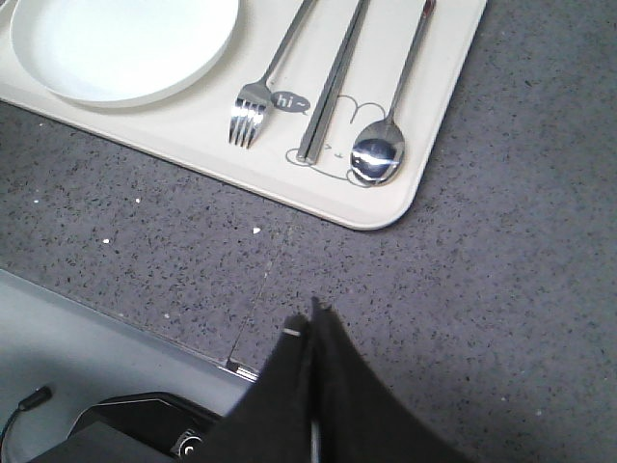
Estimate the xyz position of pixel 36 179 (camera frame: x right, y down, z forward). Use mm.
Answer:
(-195, -29, 347)

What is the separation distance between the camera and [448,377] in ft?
0.92

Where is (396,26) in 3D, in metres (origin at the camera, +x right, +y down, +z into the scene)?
(0.074, -0.158, 0.390)

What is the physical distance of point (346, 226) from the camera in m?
0.32

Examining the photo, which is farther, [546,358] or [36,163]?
[36,163]

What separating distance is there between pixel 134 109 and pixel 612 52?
14.70 inches

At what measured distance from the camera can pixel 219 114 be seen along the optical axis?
361 millimetres

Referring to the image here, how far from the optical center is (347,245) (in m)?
0.32

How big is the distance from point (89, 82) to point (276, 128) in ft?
0.51

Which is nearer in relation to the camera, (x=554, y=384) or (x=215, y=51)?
(x=554, y=384)

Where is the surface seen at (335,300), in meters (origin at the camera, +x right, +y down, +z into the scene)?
(0.019, 0.051, 0.303)

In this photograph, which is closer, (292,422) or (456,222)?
(292,422)

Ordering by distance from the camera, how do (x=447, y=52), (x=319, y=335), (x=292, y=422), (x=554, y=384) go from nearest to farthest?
(x=292, y=422), (x=319, y=335), (x=554, y=384), (x=447, y=52)

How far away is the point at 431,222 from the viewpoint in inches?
12.65

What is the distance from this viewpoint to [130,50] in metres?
0.39

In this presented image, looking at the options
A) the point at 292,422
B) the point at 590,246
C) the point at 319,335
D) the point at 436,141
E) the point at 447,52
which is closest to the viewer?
the point at 292,422

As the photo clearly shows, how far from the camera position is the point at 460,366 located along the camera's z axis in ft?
0.93

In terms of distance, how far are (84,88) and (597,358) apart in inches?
15.73

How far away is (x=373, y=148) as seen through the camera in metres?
0.34

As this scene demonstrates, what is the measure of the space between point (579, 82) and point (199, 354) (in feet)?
1.11

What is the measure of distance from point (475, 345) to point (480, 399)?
0.099 ft

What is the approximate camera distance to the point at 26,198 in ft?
1.12

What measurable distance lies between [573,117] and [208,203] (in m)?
0.27
